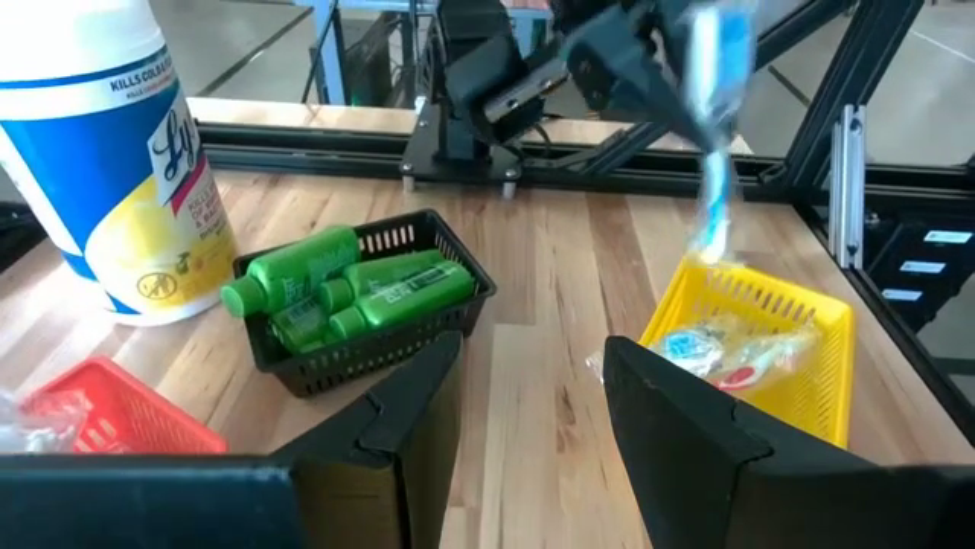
How far does the hand have to reach forward to get level with the orange bin at column 137, row 424?
14.2 cm.

how far left or right do the fingers have to go to be in line with the green mini bottle at column 290, row 272
Left 13.9 cm.

What left-right shift would put the TCP in line with the yellow bin at column 709, row 290?
Right 15.4 cm.

